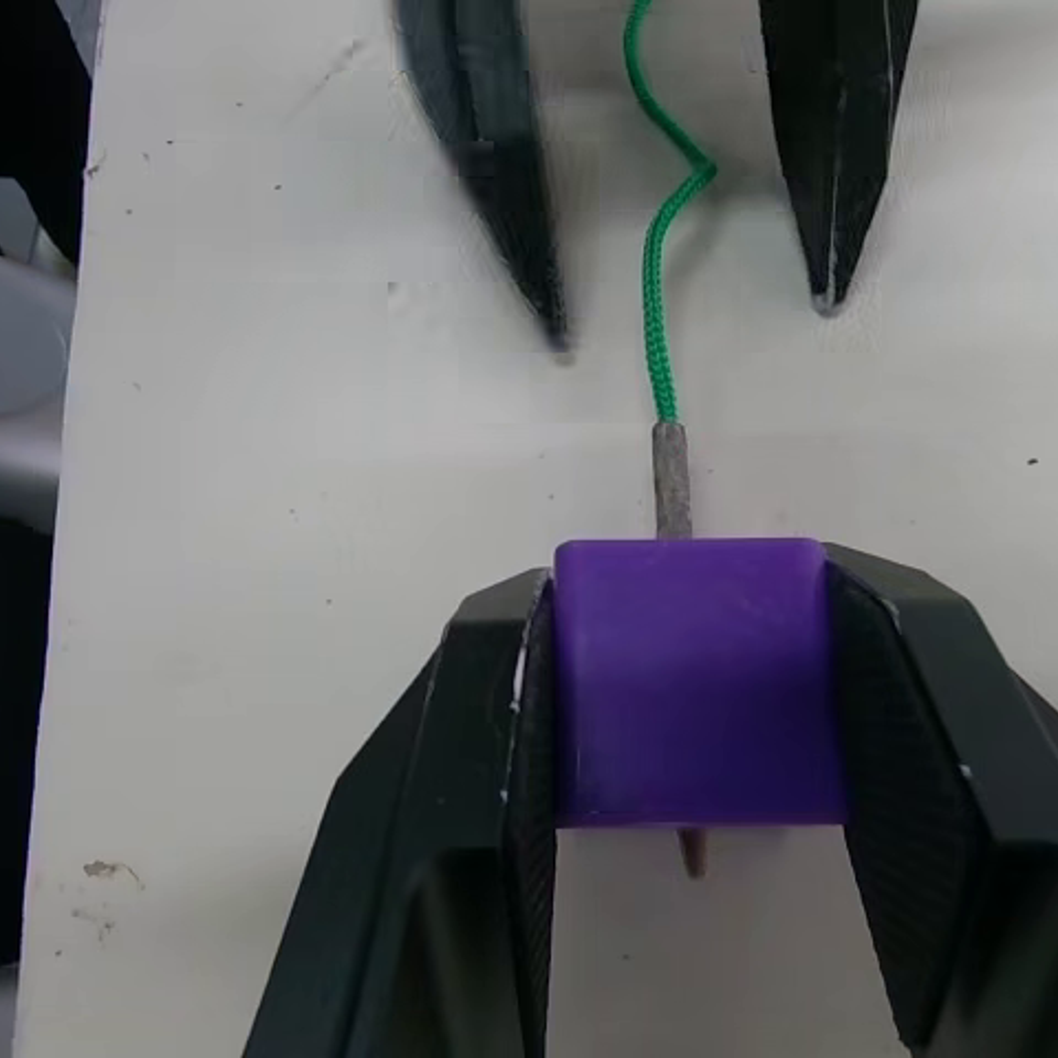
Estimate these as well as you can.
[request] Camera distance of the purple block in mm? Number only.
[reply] 82
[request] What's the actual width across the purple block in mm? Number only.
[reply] 26
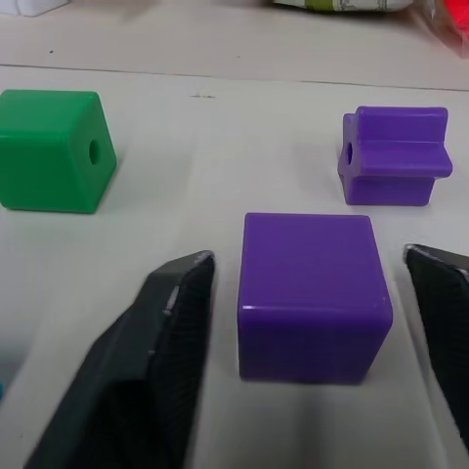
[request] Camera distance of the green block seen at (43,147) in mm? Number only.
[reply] 110
